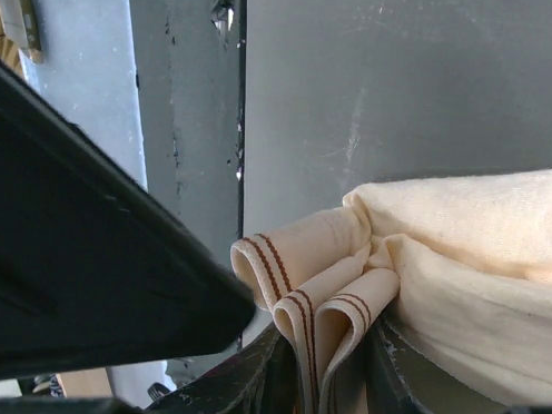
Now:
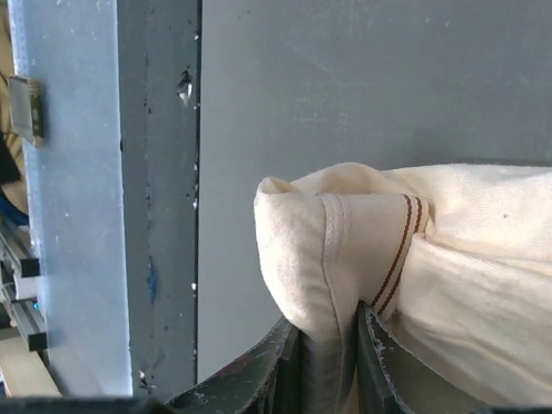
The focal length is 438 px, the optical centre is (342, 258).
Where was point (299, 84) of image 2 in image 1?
[419, 36]
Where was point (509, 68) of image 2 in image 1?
out of view
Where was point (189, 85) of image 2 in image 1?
[230, 11]
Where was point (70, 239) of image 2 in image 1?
hidden
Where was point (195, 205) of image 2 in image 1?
[239, 175]
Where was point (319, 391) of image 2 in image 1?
moved
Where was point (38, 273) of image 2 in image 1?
hidden
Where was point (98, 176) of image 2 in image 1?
[111, 112]
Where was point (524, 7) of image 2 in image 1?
out of view
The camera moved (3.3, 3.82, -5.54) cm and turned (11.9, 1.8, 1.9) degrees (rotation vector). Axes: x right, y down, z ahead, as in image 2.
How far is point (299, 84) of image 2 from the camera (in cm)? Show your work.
Same point in image 1: (419, 36)
Lens distortion: small
Corrected for the turn = (419, 36) rotated by (-11.9, -1.8, -1.9) degrees = (394, 140)
Shift in x = 394 - 299 = 95 px
Pixels from centre = 394 - 342 = 52 px
Depth = (focal length * move right - pixels from centre * move ahead) / shift = (438 * 3.3 - 52 * (-5.54)) / 95 = (1445.4 - (-288.08)) / 95 = 1733.48 / 95 = 18.2 cm
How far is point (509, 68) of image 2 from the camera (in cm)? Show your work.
Same point in image 1: out of view, so can't triangulate
Depth by eye: about 11.7 cm
